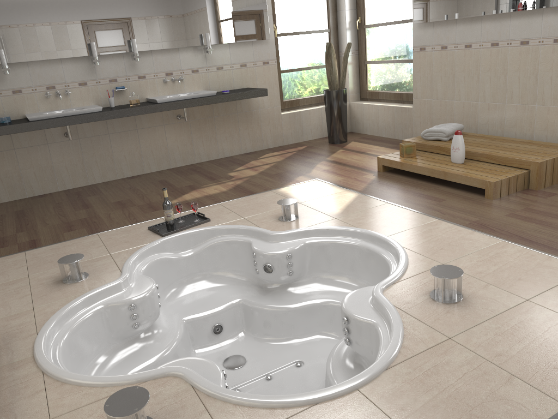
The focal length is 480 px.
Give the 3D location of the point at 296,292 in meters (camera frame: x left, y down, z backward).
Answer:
(-0.12, 0.56, -3.27)

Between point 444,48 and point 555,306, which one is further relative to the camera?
point 444,48

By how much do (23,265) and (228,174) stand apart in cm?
231

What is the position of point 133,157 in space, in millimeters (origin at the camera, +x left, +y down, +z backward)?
(1611, -569, -5342)

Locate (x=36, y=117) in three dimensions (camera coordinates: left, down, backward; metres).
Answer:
(2.22, -0.84, -4.43)

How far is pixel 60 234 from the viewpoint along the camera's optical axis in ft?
12.2

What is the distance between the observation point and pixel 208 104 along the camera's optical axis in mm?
5106

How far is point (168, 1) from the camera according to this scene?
5.06m

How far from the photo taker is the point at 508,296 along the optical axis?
89.2 inches

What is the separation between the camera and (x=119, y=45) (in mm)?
4930

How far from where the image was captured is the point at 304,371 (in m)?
2.89

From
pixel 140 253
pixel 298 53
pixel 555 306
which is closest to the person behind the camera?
pixel 555 306

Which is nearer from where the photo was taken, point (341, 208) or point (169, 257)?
point (169, 257)

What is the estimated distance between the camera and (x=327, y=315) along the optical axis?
10.4 feet

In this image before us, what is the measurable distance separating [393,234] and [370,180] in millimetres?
1299

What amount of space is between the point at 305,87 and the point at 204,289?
3777 mm

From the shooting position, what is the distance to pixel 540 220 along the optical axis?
3.10 meters

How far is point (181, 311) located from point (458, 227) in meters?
1.89

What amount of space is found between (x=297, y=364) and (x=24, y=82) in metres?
3.78

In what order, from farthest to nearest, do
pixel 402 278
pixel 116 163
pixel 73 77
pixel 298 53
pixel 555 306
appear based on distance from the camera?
pixel 298 53 > pixel 116 163 > pixel 73 77 > pixel 402 278 > pixel 555 306

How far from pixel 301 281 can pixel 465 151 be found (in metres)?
1.83

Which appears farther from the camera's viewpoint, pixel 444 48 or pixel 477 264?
pixel 444 48

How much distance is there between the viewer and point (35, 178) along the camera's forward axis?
4.91 meters
